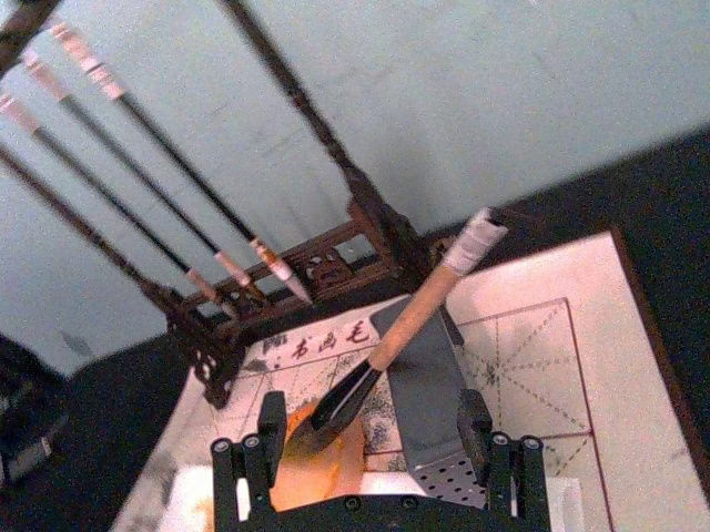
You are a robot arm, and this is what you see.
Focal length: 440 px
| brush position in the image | (405, 327) |
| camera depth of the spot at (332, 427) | 285 mm |
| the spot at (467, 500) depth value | 222 mm |
